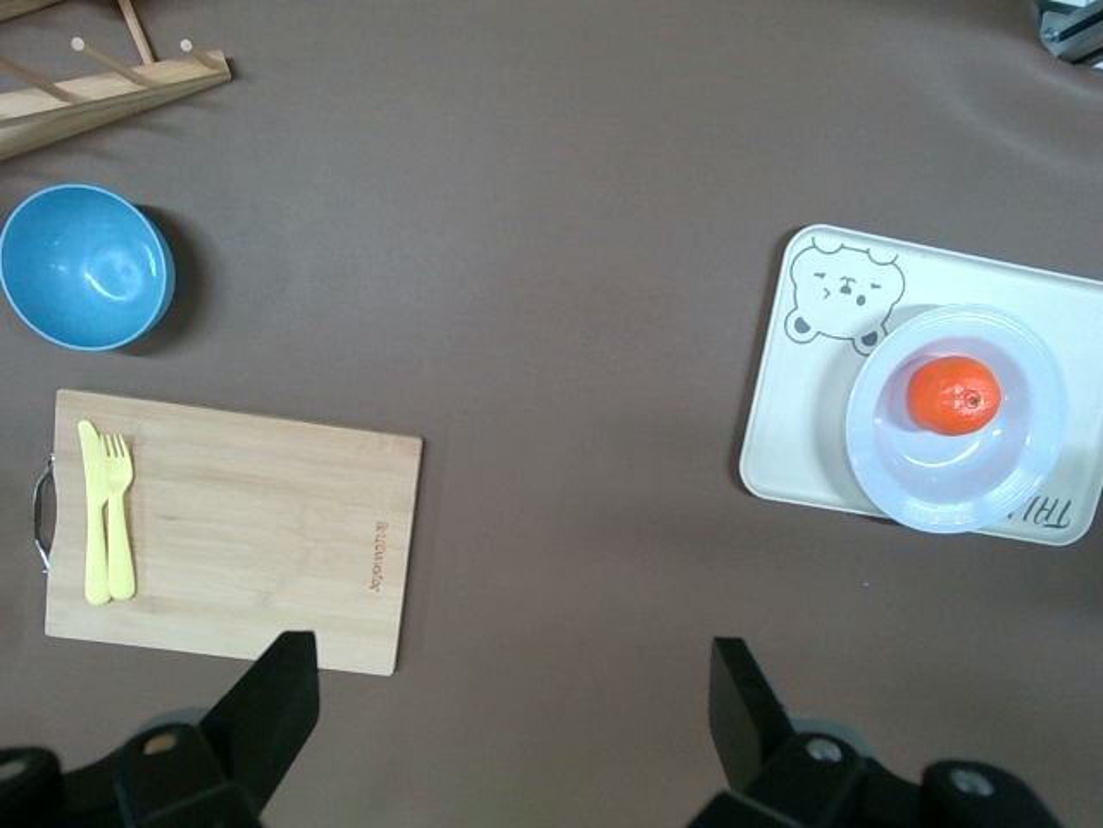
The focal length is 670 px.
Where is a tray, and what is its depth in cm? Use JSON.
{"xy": [852, 285], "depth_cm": 63.9}
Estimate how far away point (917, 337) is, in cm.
64.7
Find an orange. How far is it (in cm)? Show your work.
Location: (955, 395)
Edges: (955, 356), (955, 435)
Span in the image = 435 − 356 = 79 px
True span ≈ 7.4 cm
Distance = focal length × true span / span in the image = 670 × 7.4 / 79 = 62.8 cm
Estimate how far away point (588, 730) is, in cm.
68.8
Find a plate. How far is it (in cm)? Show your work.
Location: (933, 482)
Edges: (956, 306), (956, 532)
Span in the image = 532 − 306 = 226 px
True span ≈ 22.4 cm
Distance = focal length × true span / span in the image = 670 × 22.4 / 226 = 66.4 cm
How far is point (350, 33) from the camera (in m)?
0.585
